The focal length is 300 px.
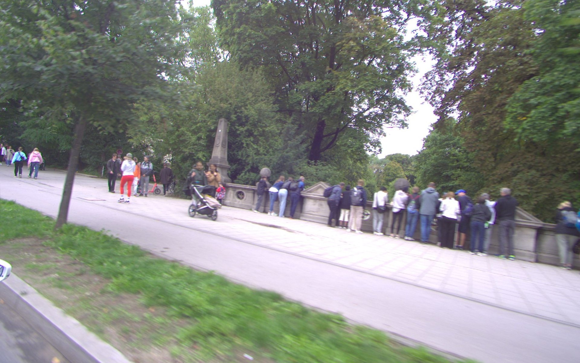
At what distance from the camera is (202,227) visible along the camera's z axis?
731cm

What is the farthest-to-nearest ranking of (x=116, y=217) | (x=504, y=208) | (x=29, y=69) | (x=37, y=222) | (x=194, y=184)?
1. (x=194, y=184)
2. (x=504, y=208)
3. (x=116, y=217)
4. (x=37, y=222)
5. (x=29, y=69)

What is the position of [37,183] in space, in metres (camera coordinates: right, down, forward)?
(-13.17, -0.30, 15.48)

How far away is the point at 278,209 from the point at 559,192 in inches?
462

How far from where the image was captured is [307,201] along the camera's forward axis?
11934 mm

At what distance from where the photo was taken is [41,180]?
56.8 feet

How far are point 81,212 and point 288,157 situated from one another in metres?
8.32

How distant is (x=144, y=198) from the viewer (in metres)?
13.7

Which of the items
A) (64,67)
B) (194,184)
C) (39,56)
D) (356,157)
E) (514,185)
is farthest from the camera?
(356,157)

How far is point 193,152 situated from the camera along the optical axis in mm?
15231

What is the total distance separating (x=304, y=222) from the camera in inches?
438

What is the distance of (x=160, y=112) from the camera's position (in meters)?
5.27

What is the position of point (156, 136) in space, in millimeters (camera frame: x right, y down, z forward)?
(-6838, -2586, 15165)

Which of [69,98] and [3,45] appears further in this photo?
[69,98]

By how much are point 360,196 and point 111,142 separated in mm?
24388

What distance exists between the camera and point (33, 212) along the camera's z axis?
6.99 metres

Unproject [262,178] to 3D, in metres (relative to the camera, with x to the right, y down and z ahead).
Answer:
(-1.38, -0.53, 14.17)

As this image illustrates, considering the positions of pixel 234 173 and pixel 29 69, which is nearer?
pixel 29 69

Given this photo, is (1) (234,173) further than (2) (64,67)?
Yes

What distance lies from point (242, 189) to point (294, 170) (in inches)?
116

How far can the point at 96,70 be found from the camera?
14.1 ft

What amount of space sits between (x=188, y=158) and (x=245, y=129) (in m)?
3.79

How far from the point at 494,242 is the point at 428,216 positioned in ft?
6.17
